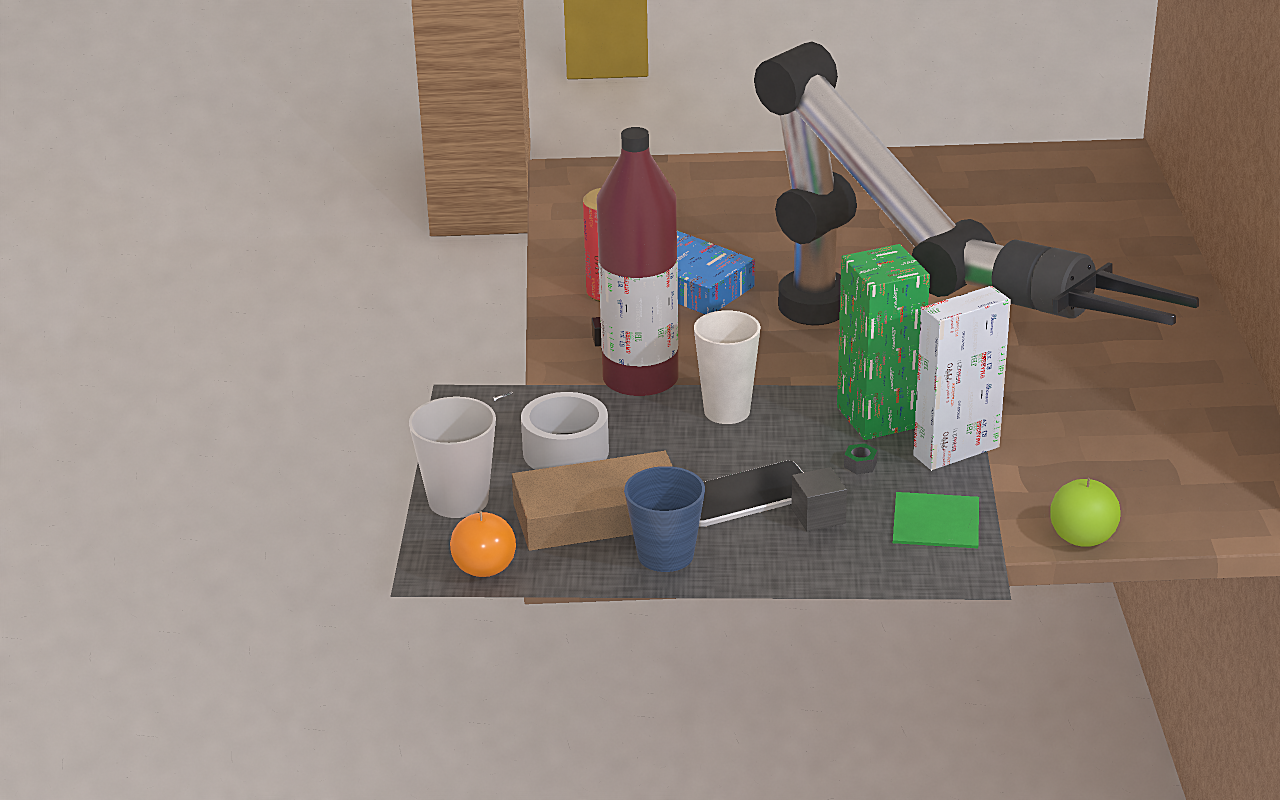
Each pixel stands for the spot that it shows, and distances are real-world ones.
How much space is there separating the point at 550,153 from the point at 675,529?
2.47m

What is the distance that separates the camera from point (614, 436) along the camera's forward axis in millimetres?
2599

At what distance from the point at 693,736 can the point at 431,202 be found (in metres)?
1.52

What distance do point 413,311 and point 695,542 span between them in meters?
1.90

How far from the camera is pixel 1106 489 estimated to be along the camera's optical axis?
238.8 centimetres

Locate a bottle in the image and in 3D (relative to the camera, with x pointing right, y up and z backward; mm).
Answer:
[638, 272], at (-2, 141, -2580)

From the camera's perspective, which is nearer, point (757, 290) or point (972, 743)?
point (757, 290)

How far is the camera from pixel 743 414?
2.62 metres

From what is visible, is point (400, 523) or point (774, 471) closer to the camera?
point (774, 471)

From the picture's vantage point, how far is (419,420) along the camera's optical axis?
8.093ft

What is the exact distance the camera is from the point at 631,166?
253.8 centimetres

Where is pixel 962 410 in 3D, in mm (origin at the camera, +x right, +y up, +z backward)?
(346, -11, -2508)

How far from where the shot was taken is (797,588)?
2.36 meters

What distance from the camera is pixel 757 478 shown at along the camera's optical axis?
2510mm

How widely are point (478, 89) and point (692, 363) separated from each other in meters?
1.68

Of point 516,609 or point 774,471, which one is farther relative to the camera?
point 516,609

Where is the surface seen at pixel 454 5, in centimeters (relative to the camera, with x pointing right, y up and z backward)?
(-33.2, 70.7, -418.7)

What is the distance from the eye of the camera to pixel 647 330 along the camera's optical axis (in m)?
2.62
